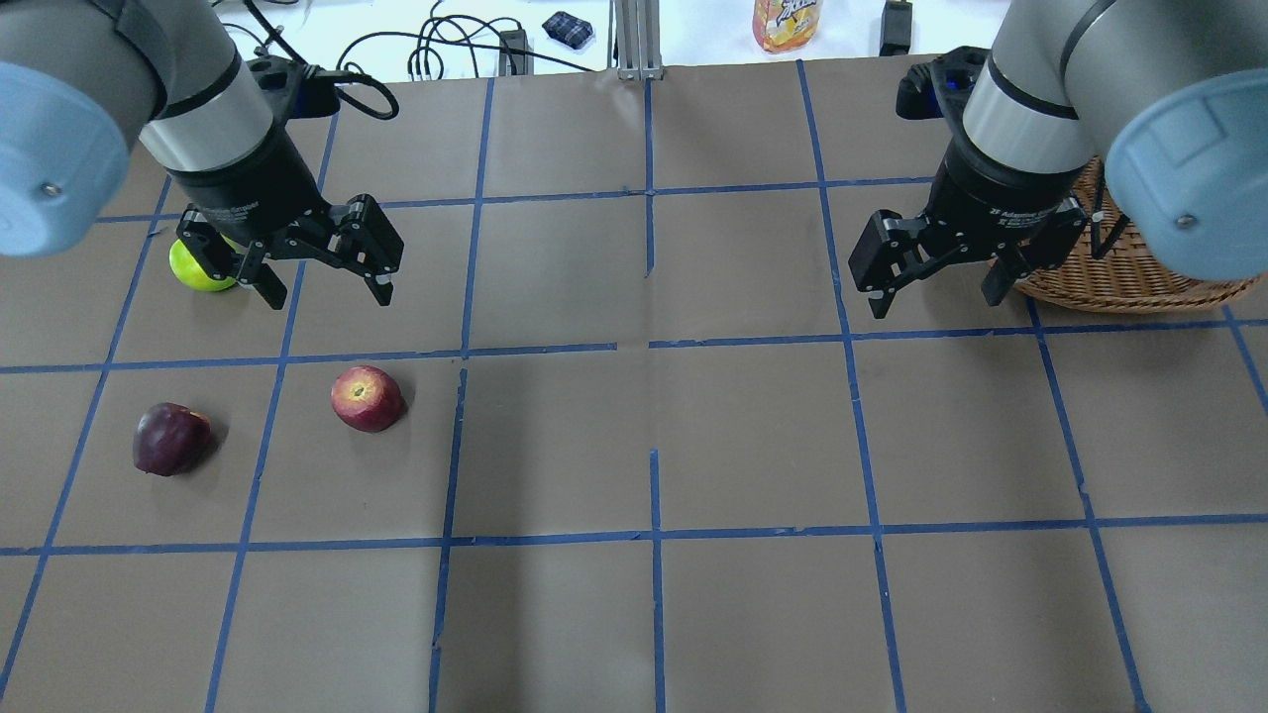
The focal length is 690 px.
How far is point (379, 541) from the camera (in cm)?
80.0
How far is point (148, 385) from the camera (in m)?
0.903
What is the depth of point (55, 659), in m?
0.768
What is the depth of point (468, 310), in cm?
92.0
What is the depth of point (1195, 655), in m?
0.714
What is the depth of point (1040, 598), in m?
0.739
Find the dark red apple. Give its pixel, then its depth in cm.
(168, 439), 79.8 cm
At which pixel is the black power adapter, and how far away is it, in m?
(895, 24), 1.158 m
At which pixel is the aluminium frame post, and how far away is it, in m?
(636, 22), 0.975 m
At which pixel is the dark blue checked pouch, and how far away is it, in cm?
(572, 31), 120.8 cm
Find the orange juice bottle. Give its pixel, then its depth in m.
(777, 24), 1.140 m
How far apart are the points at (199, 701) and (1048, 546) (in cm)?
93.5
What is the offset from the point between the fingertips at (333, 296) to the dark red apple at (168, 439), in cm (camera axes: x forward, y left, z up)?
20.8, 28.1, -14.7
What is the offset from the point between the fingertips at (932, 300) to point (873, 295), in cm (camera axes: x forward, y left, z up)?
-2.6, 5.6, 0.2
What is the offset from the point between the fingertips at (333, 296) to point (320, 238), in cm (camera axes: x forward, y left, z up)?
-7.8, -2.5, 3.6
